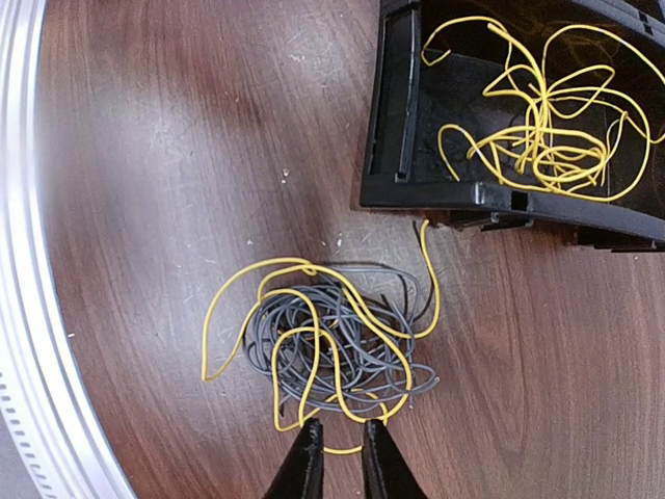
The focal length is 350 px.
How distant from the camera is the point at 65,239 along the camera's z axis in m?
0.194

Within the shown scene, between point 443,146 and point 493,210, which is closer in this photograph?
point 493,210

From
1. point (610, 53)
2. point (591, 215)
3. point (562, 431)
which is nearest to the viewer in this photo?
point (591, 215)

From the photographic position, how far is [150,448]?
192mm

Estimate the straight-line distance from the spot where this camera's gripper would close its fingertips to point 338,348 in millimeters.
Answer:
89

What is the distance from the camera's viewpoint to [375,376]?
18.8 cm

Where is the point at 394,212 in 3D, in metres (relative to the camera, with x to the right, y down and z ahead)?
(0.031, -0.019, 0.192)

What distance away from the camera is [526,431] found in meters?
0.189

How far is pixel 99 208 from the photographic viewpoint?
194 mm

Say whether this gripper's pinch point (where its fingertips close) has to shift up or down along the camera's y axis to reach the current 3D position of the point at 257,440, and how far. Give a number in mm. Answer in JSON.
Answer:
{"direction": "down", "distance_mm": 64}

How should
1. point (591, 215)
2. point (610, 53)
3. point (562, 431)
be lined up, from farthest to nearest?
point (562, 431)
point (610, 53)
point (591, 215)

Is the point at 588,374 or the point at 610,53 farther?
the point at 588,374

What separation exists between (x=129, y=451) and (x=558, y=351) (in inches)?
11.87

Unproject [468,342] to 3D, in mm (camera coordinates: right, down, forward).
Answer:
(76, 55, 191)

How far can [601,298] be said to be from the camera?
190 mm

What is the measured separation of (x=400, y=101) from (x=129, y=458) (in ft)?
0.941

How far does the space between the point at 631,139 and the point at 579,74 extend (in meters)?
0.052

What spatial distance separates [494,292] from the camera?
0.191 meters

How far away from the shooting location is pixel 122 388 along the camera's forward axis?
0.193 meters

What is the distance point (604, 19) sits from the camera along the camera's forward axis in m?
0.115

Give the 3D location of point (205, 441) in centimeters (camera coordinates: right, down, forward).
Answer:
(-8.5, 12.4, 19.2)

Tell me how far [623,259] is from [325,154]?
0.215 metres

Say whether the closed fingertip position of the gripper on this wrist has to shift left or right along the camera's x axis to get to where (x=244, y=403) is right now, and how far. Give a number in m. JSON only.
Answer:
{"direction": "left", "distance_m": 0.057}

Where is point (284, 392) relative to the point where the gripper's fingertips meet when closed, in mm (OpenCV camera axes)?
(-33, 29, 99)

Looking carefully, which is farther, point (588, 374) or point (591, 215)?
point (588, 374)

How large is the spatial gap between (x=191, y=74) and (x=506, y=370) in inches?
10.69

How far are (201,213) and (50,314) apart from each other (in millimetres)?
146
